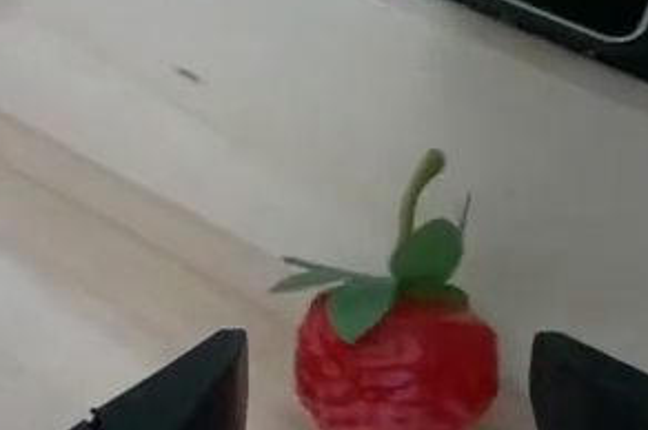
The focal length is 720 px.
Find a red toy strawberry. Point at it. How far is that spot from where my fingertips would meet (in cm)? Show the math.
Where the fingertips would meet: pixel (392, 361), depth ≈ 11.0 cm
Red toy strawberry: pixel (396, 349), depth ≈ 10.2 cm
Ahead = object depth − fingertip depth = 10.2 − 11.0 = -0.8 cm
Right of the fingertips ≈ 0.0 cm
Down from the fingertips ≈ -0.3 cm
Total distance = √(ahead² + right² + down²) = √((-0.8)² + 0.0² + (-0.3)²) = 0.9 cm
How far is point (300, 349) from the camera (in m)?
0.11
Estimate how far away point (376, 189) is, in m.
0.14
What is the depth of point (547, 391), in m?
0.10
